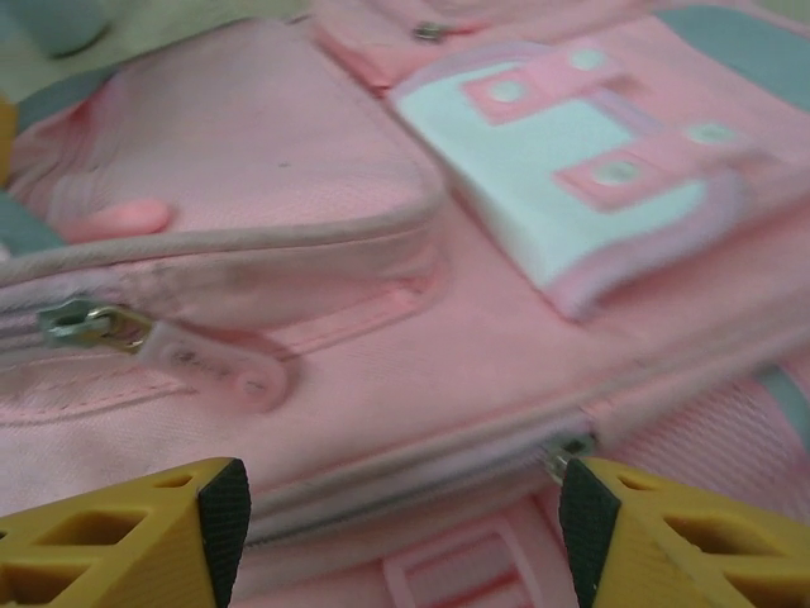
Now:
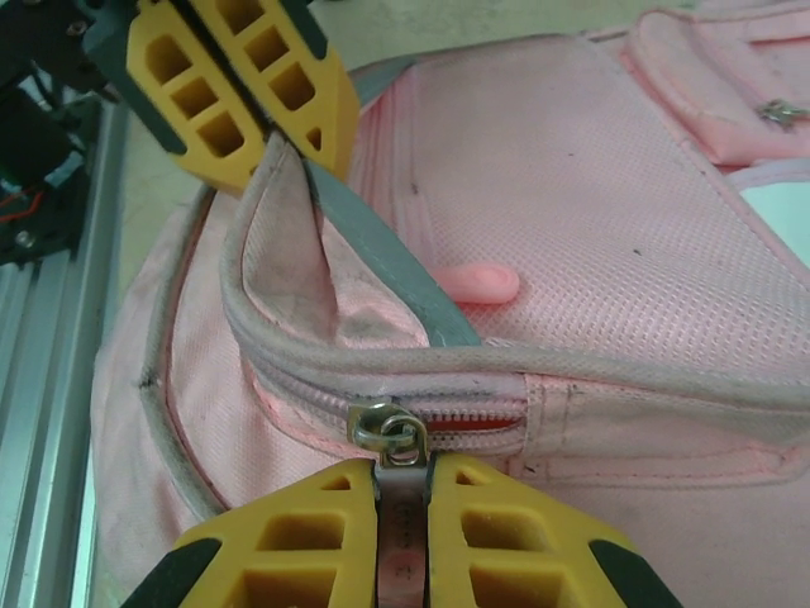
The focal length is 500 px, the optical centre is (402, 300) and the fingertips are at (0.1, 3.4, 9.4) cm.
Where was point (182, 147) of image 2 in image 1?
out of view
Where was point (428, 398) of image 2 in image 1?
[17, 314]
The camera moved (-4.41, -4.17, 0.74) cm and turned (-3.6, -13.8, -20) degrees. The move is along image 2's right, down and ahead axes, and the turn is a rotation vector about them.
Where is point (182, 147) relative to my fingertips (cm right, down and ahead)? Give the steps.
Match in image 1: out of view, so can't triangulate
Estimated depth ~ 13.8 cm
Right of the camera = (x - centre x) * depth / focal length = (182 - 402) * 13.8 / 500 = -6.1 cm
Down from the camera = (y - centre y) * depth / focal length = (147 - 300) * 13.8 / 500 = -4.2 cm
From the fingertips = (right, down, depth) - fingertips = (-6.1, -4.2, 13.8) - (0.1, 3.4, 9.4) = (-6.2, -7.6, 4.4) cm
Between the fingers? no
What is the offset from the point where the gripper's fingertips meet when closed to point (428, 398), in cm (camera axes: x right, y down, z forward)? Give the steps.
Match in image 1: (17, 314)
Lens distortion: small
Corrected for the turn = (17, 314) rotated by (3.6, 13.8, 20) degrees = (198, 187)
Disparity in x = 198 - 428 = -230 px
Pixels from centre = 198 - 402 = -204 px
Depth = (focal length * move right - pixels from centre * move ahead) / disparity = (500 * (-4.41) - (-204) * 0.74) / (-230) = (-2205 - (-150.96)) / (-230) = -2054.04 / (-230) = 8.9 cm
Right of the camera = (x - centre x) * depth / focal length = (428 - 402) * 8.9 / 500 = 0.5 cm
Down from the camera = (y - centre y) * depth / focal length = (398 - 300) * 8.9 / 500 = 1.7 cm
From the fingertips = (right, down, depth) - fingertips = (0.5, 1.7, 8.9) - (0.1, 3.4, 9.4) = (0.4, -1.7, -0.5) cm
Between the fingers? maybe
